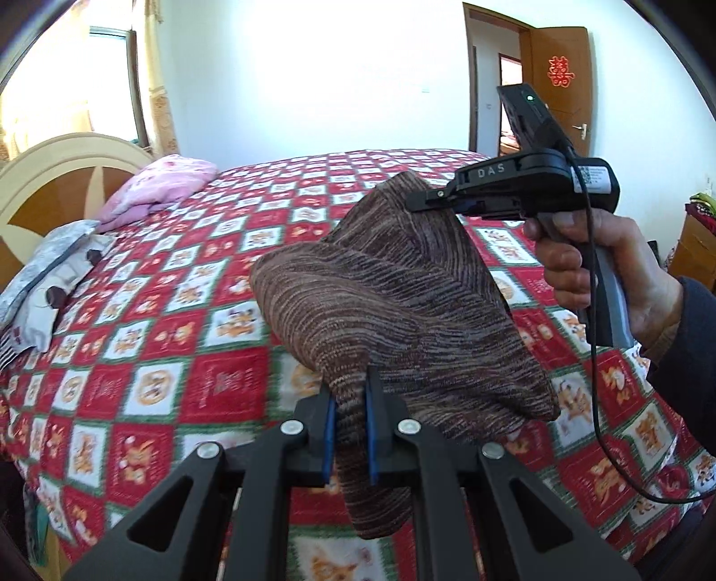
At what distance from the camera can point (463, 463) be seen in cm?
6.4

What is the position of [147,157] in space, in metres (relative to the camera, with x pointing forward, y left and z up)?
(1.027, 1.119, 0.805)

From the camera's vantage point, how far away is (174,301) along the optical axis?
0.37 meters

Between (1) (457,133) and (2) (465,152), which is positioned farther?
(1) (457,133)

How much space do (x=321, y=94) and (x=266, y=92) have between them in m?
0.43

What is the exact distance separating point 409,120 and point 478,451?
2.50 m

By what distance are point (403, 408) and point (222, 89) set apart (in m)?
2.45

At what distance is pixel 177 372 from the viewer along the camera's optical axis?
0.26 meters

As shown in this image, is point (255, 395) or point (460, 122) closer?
point (255, 395)

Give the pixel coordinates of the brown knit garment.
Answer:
(394,304)

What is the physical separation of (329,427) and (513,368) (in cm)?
16.7

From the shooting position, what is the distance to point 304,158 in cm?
125.7

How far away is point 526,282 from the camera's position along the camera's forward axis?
34.5 cm

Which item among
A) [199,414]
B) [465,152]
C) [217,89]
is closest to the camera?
[199,414]

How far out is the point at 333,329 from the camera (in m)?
0.13

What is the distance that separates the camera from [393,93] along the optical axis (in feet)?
5.75

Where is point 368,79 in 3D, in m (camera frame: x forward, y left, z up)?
(1.661, -0.146, 1.816)

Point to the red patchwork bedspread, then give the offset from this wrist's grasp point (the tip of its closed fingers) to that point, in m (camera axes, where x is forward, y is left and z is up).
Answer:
(188,340), offset (0.172, 0.207, -0.012)

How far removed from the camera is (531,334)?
0.27m
